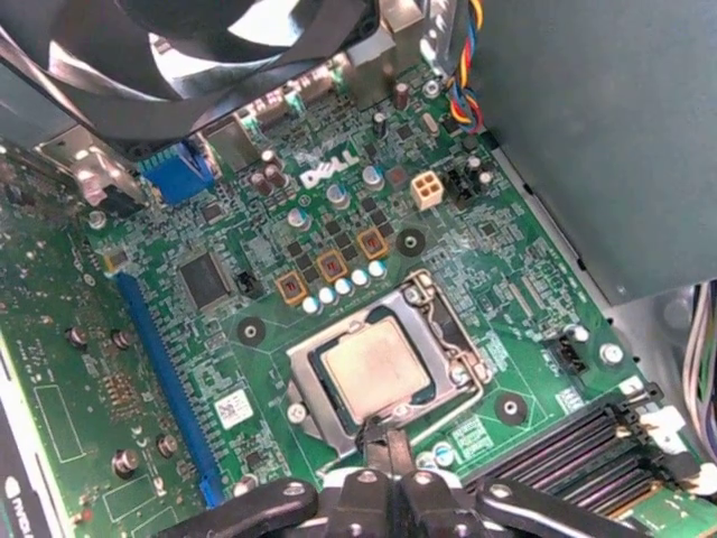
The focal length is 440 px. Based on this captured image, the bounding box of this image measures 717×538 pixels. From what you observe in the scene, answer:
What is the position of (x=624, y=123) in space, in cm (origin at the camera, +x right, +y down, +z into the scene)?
(7.6, -4.3, 12.5)

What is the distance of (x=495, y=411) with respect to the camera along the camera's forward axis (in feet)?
0.560

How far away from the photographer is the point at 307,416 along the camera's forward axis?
174 millimetres

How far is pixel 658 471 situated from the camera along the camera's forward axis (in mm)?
150

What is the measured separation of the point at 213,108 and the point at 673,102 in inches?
5.16

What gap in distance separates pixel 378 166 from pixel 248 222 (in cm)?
6.2

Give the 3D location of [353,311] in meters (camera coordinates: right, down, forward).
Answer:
(-0.002, 0.015, 0.181)

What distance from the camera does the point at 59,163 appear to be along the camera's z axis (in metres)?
0.176

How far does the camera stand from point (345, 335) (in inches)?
6.92

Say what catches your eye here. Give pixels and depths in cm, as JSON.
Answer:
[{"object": "cpu", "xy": [373, 370], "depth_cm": 17.1}, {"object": "metal socket bracket", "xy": [454, 343], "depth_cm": 17.5}]

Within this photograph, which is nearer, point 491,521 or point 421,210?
point 491,521

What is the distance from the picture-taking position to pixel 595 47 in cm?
12.0

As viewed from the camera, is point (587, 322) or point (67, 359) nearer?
point (67, 359)

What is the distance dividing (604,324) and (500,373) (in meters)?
0.046

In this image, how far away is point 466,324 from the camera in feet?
0.585

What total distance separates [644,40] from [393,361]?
0.408ft

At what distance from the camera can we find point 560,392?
0.170 m

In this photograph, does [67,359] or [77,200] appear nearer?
[67,359]
